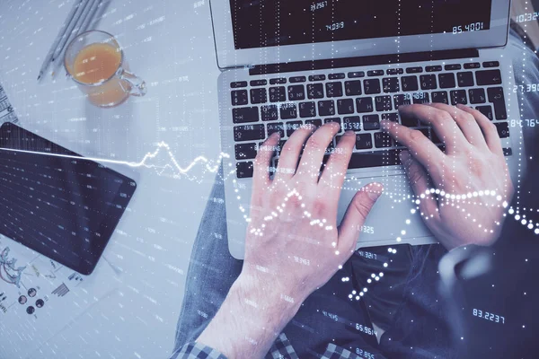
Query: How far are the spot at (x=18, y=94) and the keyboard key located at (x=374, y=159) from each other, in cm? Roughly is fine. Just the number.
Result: 41
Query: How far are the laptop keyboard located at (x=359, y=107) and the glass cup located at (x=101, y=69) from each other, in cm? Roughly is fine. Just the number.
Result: 28
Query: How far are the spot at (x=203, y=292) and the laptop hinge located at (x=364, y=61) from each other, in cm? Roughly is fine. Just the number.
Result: 31
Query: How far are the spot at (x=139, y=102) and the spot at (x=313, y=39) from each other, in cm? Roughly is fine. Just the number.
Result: 20
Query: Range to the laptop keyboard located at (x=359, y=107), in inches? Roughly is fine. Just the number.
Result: 22
